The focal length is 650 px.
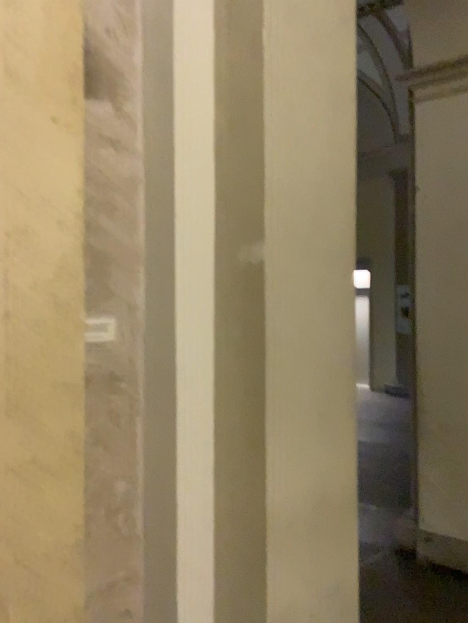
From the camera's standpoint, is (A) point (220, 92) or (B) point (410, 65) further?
(B) point (410, 65)

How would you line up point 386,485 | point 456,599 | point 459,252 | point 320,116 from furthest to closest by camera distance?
1. point 386,485
2. point 459,252
3. point 456,599
4. point 320,116

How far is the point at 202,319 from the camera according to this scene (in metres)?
2.11

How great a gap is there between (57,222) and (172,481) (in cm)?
91

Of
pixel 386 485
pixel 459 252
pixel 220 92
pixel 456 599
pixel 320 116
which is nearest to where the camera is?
pixel 220 92

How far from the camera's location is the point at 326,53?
7.54ft

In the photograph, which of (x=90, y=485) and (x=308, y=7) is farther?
(x=308, y=7)

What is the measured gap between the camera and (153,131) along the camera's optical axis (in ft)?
6.80

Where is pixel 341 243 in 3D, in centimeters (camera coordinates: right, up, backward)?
(39, 25, -238)

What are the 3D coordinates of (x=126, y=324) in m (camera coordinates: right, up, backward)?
(-0.35, -0.04, -2.09)

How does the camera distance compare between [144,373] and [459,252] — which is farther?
[459,252]

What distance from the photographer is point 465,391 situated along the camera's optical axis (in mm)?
4103

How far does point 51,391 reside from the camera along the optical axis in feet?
5.27

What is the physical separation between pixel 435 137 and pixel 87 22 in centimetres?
286

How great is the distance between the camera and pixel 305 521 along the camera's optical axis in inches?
86.7

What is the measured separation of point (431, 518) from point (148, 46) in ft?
11.3

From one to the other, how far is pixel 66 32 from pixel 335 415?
152cm

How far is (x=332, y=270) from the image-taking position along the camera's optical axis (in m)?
2.33

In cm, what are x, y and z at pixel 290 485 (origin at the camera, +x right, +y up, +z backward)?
(18, -57, -213)

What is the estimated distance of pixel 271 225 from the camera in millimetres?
2050

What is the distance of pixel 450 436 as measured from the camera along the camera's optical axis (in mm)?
4176

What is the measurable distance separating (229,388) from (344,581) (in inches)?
35.8

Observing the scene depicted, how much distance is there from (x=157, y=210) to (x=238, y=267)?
0.32m
